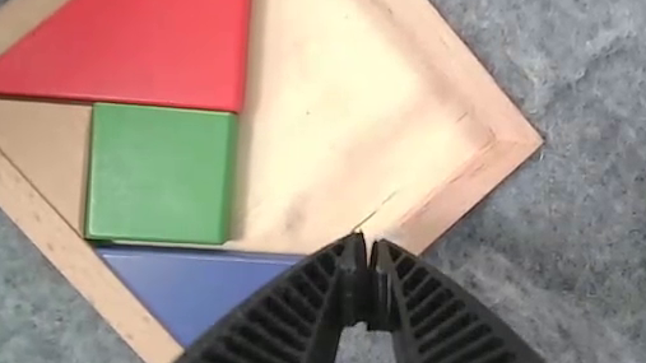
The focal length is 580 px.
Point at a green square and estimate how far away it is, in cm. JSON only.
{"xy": [162, 173], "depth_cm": 15.6}
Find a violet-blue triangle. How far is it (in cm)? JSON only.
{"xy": [200, 283], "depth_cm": 15.9}
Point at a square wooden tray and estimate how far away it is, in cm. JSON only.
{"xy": [412, 10], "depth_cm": 16.9}
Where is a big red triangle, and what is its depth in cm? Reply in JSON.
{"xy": [156, 15], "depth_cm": 15.8}
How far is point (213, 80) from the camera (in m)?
0.158
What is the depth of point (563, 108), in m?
0.176
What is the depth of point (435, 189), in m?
0.170
